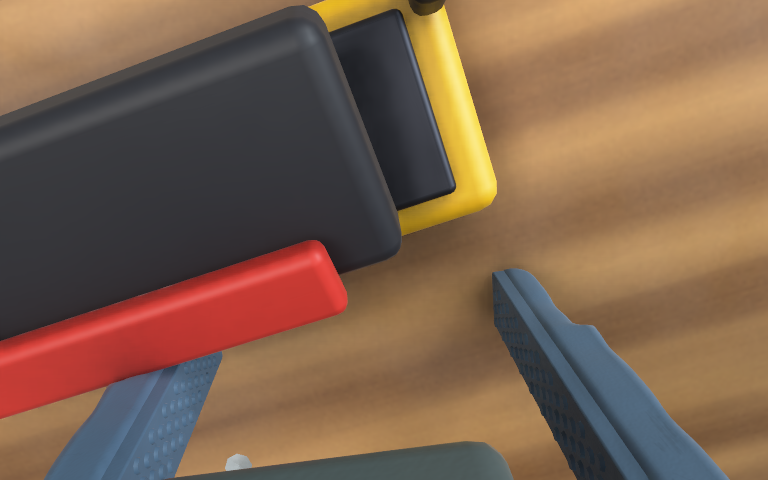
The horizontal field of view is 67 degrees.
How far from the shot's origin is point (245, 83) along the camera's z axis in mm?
101

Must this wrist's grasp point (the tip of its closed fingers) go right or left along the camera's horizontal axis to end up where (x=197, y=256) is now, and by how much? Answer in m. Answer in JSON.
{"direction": "left", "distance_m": 0.031}

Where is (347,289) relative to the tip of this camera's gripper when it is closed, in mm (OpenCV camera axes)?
(-3, -7, 4)

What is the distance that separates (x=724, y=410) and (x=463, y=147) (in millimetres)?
118

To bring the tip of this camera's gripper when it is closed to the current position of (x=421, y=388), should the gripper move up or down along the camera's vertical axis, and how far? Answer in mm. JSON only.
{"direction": "down", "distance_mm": 24}

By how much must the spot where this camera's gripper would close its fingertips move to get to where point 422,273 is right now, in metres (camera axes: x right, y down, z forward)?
(0.019, -0.012, 0.002)

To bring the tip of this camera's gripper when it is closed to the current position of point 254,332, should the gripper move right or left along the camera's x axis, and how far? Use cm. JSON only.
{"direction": "left", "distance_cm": 2.0}

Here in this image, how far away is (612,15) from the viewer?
0.150 metres

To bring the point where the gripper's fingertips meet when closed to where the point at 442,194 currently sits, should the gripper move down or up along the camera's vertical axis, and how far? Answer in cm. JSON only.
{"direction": "up", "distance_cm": 3.2}

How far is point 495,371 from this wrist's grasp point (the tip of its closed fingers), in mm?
47

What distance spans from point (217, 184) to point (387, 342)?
83mm

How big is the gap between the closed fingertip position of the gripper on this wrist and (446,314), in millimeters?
27

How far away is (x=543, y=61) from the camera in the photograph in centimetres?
15.3

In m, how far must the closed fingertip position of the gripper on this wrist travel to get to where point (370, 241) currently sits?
0.050

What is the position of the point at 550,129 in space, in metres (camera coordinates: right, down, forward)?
(0.045, -0.030, 0.157)

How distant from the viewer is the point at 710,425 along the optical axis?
0.177 meters

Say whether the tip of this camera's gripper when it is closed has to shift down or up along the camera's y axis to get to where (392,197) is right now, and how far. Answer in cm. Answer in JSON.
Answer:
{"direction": "up", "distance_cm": 3.2}

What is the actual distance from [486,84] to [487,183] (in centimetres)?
3.2

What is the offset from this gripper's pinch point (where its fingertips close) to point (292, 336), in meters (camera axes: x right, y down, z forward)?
(-0.020, 0.008, 0.008)

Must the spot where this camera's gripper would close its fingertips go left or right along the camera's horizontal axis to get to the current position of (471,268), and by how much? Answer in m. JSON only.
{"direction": "right", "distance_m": 0.033}
